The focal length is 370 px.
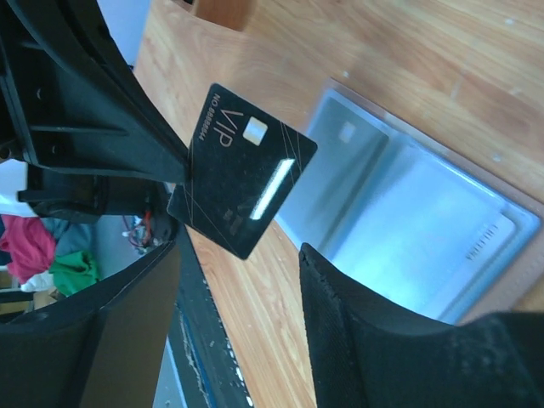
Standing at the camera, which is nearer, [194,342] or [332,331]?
[332,331]

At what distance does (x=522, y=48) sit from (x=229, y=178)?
134 millimetres

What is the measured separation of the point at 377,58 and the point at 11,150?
20.3 cm

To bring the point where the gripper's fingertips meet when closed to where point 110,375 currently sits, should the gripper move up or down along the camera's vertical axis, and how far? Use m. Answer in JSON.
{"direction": "down", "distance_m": 0.018}

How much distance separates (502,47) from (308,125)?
11.7cm

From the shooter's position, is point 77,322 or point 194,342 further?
point 194,342

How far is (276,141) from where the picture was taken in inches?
6.26

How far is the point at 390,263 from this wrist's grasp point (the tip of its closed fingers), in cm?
8.3

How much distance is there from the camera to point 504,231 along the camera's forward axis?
147 mm

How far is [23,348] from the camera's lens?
0.046 m

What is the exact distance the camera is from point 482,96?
164mm

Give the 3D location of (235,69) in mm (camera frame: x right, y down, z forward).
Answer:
(-35, -126, 338)

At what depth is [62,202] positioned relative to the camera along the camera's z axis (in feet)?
1.293

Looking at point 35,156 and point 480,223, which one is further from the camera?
point 35,156

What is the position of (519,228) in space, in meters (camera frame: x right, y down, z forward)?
(0.094, 0.009, 0.143)

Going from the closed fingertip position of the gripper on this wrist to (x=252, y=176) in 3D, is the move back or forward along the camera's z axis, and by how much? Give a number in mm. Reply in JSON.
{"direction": "forward", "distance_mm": 22}

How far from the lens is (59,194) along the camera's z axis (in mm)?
389

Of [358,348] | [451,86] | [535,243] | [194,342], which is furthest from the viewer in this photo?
[194,342]

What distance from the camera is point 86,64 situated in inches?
6.31

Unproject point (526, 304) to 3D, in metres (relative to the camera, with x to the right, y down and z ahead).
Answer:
(0.099, 0.039, 0.148)

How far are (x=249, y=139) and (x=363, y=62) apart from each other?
0.100m

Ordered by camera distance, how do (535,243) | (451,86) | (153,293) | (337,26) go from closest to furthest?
(153,293) → (535,243) → (451,86) → (337,26)

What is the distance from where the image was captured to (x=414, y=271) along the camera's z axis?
0.175 m

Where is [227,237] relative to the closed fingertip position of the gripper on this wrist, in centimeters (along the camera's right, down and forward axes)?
(-0.8, -0.1, 4.1)

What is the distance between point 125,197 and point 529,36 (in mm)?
423

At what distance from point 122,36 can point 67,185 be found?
34.4 centimetres

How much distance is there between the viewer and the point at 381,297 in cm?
9.0
